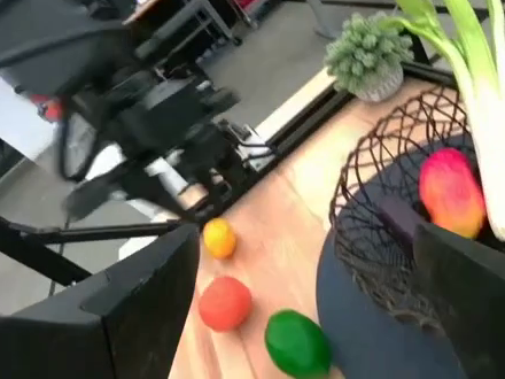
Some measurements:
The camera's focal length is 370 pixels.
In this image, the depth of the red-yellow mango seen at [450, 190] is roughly 38.0 cm.
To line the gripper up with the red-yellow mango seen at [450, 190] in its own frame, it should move 17.5 cm to the right and 9.3 cm down.
